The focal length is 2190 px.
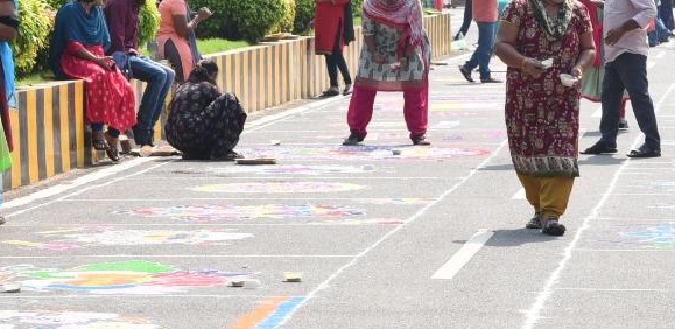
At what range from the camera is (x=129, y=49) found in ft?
64.4

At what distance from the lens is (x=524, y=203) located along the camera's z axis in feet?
50.4

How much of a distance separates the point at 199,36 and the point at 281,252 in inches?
610

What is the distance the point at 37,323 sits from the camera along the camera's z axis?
10.4 m

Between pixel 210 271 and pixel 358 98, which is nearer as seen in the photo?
pixel 210 271

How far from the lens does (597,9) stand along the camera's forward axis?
848 inches

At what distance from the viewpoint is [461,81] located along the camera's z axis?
31.9 m

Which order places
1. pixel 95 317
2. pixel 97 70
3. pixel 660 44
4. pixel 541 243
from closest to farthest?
pixel 95 317 → pixel 541 243 → pixel 97 70 → pixel 660 44

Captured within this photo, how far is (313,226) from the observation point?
1426 cm

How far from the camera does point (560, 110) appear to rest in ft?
45.0

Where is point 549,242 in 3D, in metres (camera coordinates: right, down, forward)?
(1.28, 0.47, 13.18)

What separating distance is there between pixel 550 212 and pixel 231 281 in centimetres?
266

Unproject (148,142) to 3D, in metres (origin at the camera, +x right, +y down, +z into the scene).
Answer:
(-1.71, -0.20, 20.06)

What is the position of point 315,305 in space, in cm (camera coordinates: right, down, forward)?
(-11, 69, 1078)

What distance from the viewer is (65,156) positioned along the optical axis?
18.2 metres

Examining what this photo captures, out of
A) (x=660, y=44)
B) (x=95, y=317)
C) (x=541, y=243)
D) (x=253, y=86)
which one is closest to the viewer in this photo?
(x=95, y=317)

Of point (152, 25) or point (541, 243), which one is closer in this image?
point (541, 243)

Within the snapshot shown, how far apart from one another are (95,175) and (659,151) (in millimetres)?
4807

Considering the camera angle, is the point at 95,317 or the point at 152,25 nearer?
the point at 95,317

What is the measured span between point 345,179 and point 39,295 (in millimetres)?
6383

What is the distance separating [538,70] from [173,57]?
8288 millimetres

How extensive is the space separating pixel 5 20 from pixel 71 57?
14.3 feet

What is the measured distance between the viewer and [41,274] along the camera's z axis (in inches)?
475
